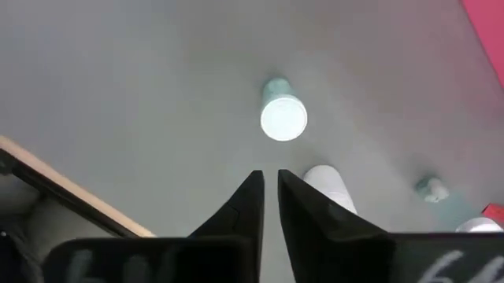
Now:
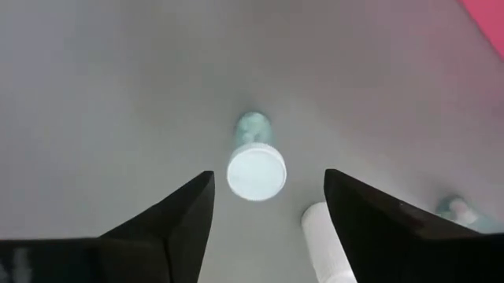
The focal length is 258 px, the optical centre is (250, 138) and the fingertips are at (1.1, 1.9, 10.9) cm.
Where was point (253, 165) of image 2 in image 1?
[282, 111]
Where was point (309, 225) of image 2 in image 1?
[312, 177]
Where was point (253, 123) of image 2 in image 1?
[279, 87]
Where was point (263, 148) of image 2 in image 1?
[291, 98]
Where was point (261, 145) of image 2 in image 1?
[289, 96]
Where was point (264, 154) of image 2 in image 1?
[292, 103]
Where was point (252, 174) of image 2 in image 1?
[279, 119]
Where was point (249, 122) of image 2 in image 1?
[275, 85]
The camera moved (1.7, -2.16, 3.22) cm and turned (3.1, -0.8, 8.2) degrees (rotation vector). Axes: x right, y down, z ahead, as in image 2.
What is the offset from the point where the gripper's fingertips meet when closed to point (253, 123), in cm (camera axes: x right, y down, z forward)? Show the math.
Match in image 1: (279, 87)
Lens distortion: small
With the camera's turn undone = (279, 87) rotated by (-3.1, 0.8, -8.2) degrees = (276, 97)
Shift in y = 97 - 123 = -26 px
Pixels from centre = 97 - 138 = -41 px
Depth = (focal length * move down - pixels from centre * move ahead) / shift = (258 * (-2.16) - (-41) * 3.22) / (-26) = (-557.28 - (-132.02)) / (-26) = -425.26 / (-26) = 16.4 cm
Right of the camera = (x - centre x) * depth / focal length = (253 - 250) * 16.4 / 258 = 0.2 cm
Down from the camera = (y - centre y) * depth / focal length = (123 - 138) * 16.4 / 258 = -1.0 cm
Offset = (right, down, depth) - fingertips = (0.2, -1.0, 16.4) - (1.1, 1.9, 10.9) = (-0.9, -2.9, 5.5) cm
Between the fingers? no
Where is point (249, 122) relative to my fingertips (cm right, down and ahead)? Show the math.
Match in image 1: (275, 85)
Lens distortion: small
With the camera's turn undone = (275, 85) rotated by (-3.1, 0.8, -8.2) degrees = (272, 96)
Shift in y = 96 - 122 = -26 px
Pixels from centre = 96 - 138 = -42 px
Depth = (focal length * move down - pixels from centre * move ahead) / shift = (258 * (-2.16) - (-42) * 3.22) / (-26) = (-557.28 - (-135.24)) / (-26) = -422.04 / (-26) = 16.2 cm
Right of the camera = (x - centre x) * depth / focal length = (249 - 250) * 16.2 / 258 = -0.1 cm
Down from the camera = (y - centre y) * depth / focal length = (122 - 138) * 16.2 / 258 = -1.0 cm
Offset = (right, down, depth) - fingertips = (-0.1, -1.0, 16.2) - (1.1, 1.9, 10.9) = (-1.2, -2.9, 5.3) cm
Between the fingers? no
